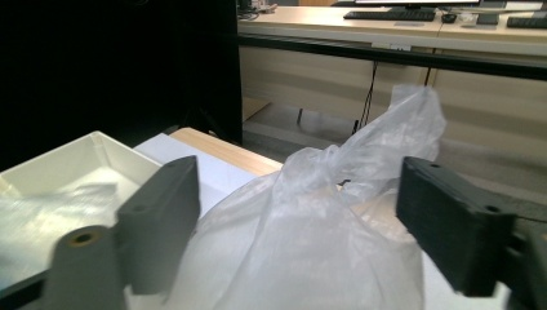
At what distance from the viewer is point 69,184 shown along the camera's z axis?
0.577 meters

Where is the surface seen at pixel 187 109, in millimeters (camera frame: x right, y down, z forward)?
(-537, -285, 1764)

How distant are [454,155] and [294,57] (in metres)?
1.094

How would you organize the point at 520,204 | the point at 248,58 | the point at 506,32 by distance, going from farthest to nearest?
1. the point at 248,58
2. the point at 520,204
3. the point at 506,32

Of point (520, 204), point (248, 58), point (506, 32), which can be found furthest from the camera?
point (248, 58)

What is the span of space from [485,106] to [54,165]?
5.093ft

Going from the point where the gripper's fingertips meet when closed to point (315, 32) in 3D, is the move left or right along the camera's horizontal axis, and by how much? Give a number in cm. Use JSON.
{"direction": "right", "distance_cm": 20.5}

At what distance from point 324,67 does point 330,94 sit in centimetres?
15.7

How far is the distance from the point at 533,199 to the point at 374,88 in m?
0.921

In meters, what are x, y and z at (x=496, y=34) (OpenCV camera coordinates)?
(0.863, -0.466, 1.078)

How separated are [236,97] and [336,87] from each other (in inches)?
21.61

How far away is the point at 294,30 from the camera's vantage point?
1470 millimetres

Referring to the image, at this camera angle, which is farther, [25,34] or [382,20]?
[382,20]

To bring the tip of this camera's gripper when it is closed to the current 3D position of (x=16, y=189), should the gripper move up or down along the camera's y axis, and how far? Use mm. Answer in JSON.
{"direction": "down", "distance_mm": 56}

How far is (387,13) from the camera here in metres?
1.459

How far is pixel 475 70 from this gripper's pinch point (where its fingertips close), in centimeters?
98.1

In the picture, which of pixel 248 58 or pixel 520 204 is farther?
pixel 248 58

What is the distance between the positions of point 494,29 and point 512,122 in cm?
40.3

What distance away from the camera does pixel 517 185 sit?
1418mm

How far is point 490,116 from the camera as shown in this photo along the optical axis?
4.087 feet

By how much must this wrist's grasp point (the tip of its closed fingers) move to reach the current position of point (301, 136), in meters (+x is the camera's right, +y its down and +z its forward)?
(0.184, -0.132, 1.818)

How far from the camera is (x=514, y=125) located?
1215 millimetres

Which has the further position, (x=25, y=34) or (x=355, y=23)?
(x=355, y=23)

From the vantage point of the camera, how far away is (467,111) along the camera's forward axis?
4.215ft

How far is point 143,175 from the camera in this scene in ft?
1.727

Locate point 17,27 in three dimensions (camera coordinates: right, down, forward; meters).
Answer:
(-0.975, -0.483, 1.066)

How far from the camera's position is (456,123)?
1337 mm
